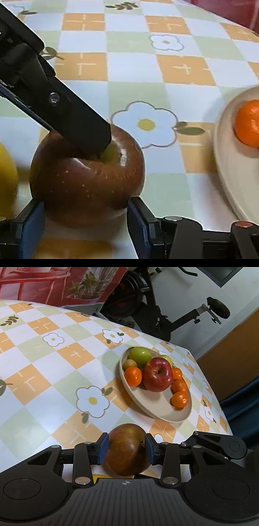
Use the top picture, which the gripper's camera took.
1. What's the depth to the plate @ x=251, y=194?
Maybe 214 millimeters.
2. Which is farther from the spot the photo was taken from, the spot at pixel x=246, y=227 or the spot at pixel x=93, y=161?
The spot at pixel x=93, y=161, it's more distant.
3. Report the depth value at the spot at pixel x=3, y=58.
The spot at pixel x=3, y=58 sits about 99 millimeters away.
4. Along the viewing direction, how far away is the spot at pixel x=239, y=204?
Close to 192 millimeters.
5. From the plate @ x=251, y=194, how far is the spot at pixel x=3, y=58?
That's roughly 186 millimeters.
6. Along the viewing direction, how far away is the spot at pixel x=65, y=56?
It's 338 millimeters away.
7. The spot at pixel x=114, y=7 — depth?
About 447 millimeters.
